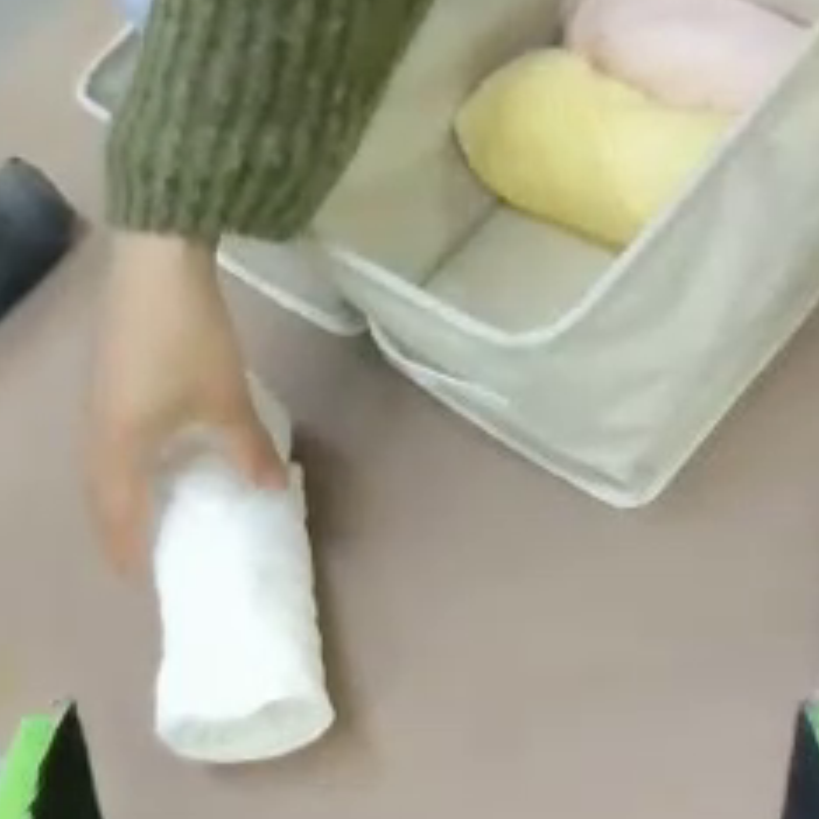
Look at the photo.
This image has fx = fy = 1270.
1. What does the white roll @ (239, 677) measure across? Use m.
0.073 m
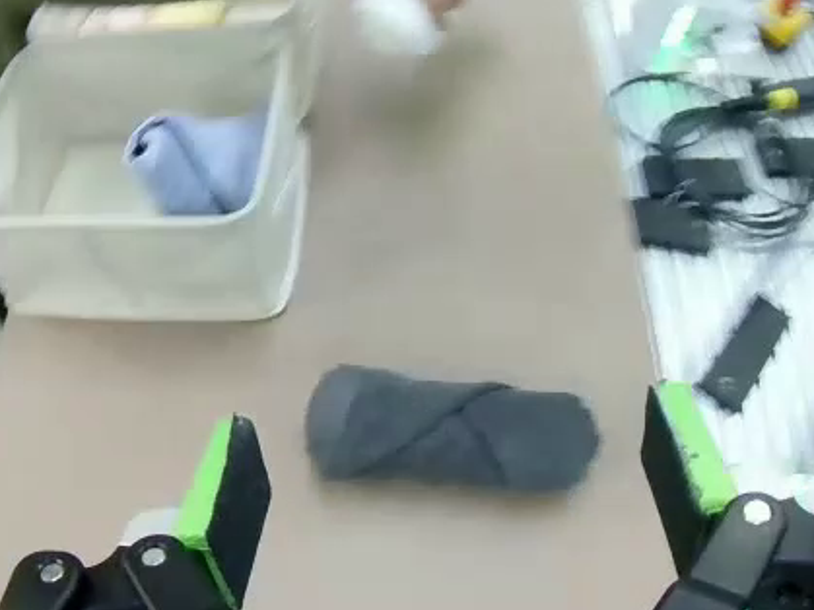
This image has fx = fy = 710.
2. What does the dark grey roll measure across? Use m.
0.071 m
